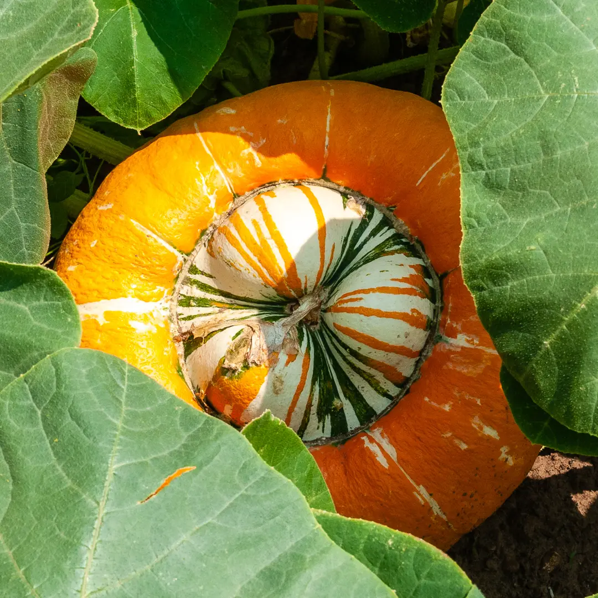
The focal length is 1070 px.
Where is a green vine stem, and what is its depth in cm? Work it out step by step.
Pixel: (300, 9)
Endpoints: (240, 10), (368, 17)
Span in pixels = √((368 − 240)² + (17 − 10)²) = 128 px
Physical span ≈ 7.4 cm
Depth = focal length × physical span ÷ span in pixels = 1070 × 7.4 ÷ 128 = 61.9 cm
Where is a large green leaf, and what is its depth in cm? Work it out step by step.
Pixel: (289, 458)
Endpoints: (254, 419), (335, 510)
Span in pixels = √((335 − 254)² + (510 − 419)²) = 122 px
Physical span ≈ 5.4 cm
Depth = focal length × physical span ÷ span in pixels = 1070 × 5.4 ÷ 122 = 47.4 cm
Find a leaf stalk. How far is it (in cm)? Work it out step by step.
Pixel: (99, 144)
Endpoints: (72, 132), (128, 156)
Span in pixels = √((128 − 72)² + (156 − 132)²) = 61 px
Physical span ≈ 3.5 cm
Depth = focal length × physical span ÷ span in pixels = 1070 × 3.5 ÷ 61 = 61.4 cm
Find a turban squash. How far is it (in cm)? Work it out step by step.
Pixel: (310, 293)
Endpoints: (156, 139), (508, 494)
Span in pixels = √((508 − 156)² + (494 − 139)²) = 500 px
Physical span ≈ 25.1 cm
Depth = focal length × physical span ÷ span in pixels = 1070 × 25.1 ÷ 500 = 53.7 cm
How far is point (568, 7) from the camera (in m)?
0.45
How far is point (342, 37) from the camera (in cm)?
68.1
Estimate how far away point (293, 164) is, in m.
0.55
